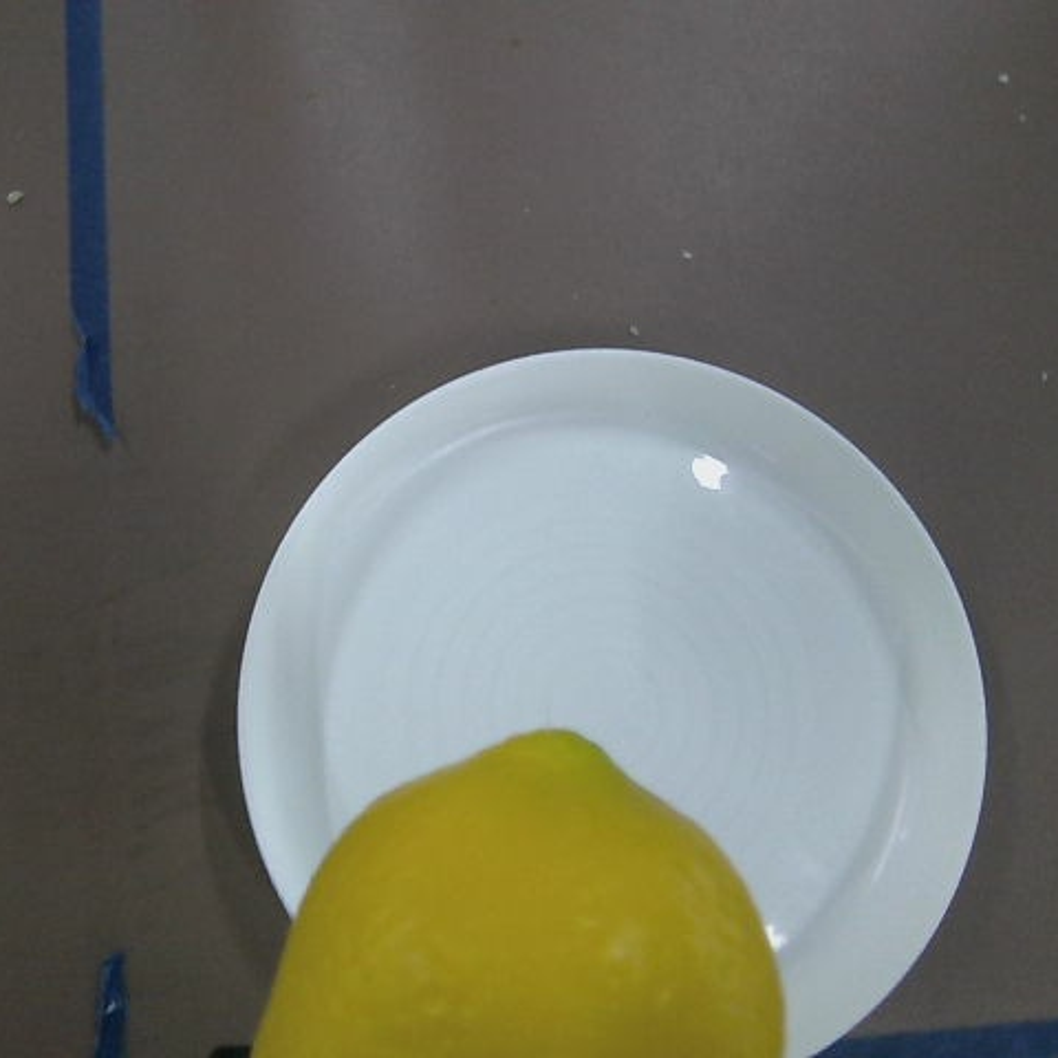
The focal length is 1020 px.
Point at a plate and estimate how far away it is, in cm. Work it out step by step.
Location: (620, 545)
Edge pixels: (269, 571), (981, 778)
Size in pixels = √((981 - 269)² + (778 - 571)²) = 741 px
Actual size ≈ 18.4 cm
Depth = focal length · actual size / size in pixels = 1020 · 18.4 / 741 = 25.3 cm
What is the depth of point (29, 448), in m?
0.264
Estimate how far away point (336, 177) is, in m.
0.280
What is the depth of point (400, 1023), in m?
0.144
